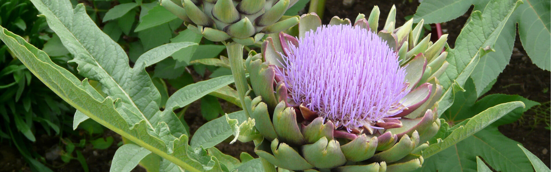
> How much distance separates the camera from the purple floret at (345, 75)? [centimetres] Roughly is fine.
Approximately 44 centimetres.
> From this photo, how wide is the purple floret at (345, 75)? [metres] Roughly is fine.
Best guess: 0.08 metres.
